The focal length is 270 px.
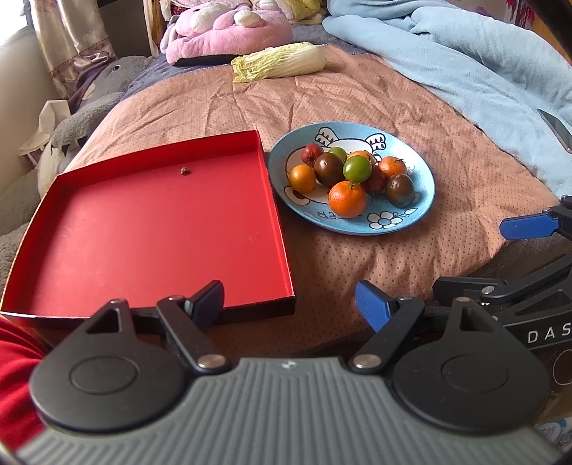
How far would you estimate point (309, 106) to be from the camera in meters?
0.433

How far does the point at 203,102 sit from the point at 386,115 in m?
0.342

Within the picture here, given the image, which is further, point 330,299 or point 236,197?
point 236,197

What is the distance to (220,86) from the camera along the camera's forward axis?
0.503 meters

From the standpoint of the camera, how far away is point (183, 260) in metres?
0.242

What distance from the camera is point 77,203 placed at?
0.969 ft

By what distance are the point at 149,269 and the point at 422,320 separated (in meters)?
0.241

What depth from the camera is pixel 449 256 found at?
23.9cm

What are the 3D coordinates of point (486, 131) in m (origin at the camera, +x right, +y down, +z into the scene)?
(0.365, -0.166, 0.375)

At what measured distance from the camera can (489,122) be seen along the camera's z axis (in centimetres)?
36.5

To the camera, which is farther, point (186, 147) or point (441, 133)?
point (441, 133)

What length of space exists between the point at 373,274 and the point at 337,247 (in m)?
0.043

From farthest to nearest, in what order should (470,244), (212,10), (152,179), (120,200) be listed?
(212,10)
(152,179)
(120,200)
(470,244)

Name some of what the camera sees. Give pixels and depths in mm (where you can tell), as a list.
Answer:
- blue cartoon plate [423,200]: 277 mm
- shallow red tray [150,229]: 267 mm
- phone [557,129]
- green fruit [356,169]: 273 mm
- light blue blanket [483,71]: 390 mm
- napa cabbage [279,64]: 500 mm

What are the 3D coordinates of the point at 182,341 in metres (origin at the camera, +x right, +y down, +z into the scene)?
(-0.031, 0.035, 0.066)

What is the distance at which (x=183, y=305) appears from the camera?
0.096 m

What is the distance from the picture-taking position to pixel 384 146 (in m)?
0.352

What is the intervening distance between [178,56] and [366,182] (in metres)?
0.641
